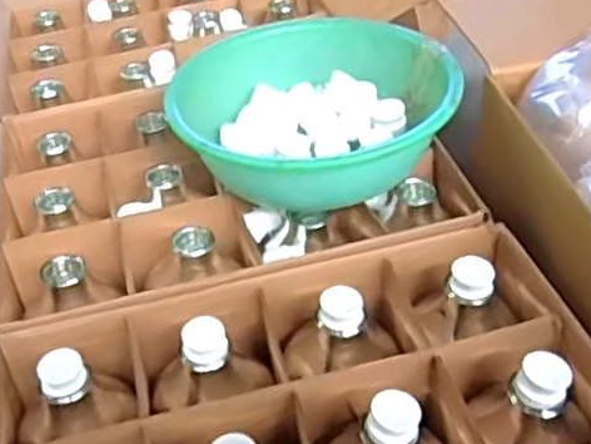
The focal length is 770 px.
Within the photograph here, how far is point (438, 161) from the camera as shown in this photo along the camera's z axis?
1.03 metres

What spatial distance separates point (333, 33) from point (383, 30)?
72mm

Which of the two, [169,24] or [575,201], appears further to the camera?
[169,24]

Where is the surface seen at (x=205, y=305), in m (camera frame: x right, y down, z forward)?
(-0.099, 0.092, 0.853)

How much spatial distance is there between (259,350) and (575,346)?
345 millimetres

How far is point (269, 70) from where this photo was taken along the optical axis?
1.10 meters

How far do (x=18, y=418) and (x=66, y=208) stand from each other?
0.932 feet

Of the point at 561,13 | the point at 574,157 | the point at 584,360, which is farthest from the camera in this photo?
the point at 561,13

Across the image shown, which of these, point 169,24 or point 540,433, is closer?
point 540,433

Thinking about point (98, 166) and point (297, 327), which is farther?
point (98, 166)

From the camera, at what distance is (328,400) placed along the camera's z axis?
2.561 ft

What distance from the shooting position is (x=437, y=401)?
30.71 inches

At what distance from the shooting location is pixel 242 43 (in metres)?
1.08

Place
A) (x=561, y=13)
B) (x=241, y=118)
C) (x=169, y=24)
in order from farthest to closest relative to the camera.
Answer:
(x=169, y=24), (x=561, y=13), (x=241, y=118)

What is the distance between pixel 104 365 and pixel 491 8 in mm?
858

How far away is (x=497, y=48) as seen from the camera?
1.29 metres

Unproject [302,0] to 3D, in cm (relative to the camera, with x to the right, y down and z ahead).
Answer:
(1.3, -42.3, 147.5)

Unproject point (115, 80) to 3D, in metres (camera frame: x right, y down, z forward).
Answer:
(-0.305, -0.239, 1.295)

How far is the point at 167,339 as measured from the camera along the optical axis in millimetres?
840

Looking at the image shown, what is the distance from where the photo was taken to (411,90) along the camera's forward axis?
41.20 inches

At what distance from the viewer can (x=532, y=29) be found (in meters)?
1.26

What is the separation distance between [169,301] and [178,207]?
220 millimetres

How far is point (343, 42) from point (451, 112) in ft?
0.83
